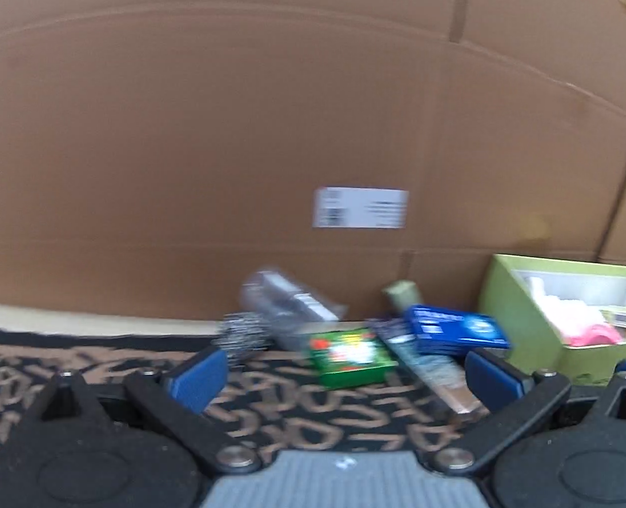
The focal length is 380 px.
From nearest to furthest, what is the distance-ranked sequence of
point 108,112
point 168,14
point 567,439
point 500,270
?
point 567,439 < point 168,14 < point 108,112 < point 500,270

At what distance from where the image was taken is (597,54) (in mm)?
291

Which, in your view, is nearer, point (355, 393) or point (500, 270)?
point (355, 393)

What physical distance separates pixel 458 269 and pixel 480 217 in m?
0.066

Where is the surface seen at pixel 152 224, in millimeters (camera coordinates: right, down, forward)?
(-144, -26, 312)

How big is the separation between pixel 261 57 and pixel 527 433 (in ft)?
0.945

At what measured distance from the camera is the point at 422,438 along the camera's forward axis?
0.285 meters

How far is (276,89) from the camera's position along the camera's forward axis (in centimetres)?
27.6

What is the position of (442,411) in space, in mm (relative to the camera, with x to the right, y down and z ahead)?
(116, 145, 308)

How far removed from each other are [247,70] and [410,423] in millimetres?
326

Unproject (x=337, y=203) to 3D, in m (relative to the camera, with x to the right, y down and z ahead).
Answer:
(0.022, -0.045, 0.335)

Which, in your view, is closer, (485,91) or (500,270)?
(485,91)

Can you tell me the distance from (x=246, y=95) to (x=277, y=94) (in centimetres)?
2.5

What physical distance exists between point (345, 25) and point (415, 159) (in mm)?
136

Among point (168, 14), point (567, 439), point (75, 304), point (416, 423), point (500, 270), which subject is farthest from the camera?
point (500, 270)

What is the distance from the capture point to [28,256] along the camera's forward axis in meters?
0.299

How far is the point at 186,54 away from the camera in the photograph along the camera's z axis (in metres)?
0.249

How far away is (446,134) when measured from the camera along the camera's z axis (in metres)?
0.318

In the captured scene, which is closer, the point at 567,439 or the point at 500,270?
the point at 567,439

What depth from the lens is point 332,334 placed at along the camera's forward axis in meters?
0.371

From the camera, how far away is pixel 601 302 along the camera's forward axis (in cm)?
43.4

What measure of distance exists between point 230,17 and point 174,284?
242 mm

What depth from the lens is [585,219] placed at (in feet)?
1.339
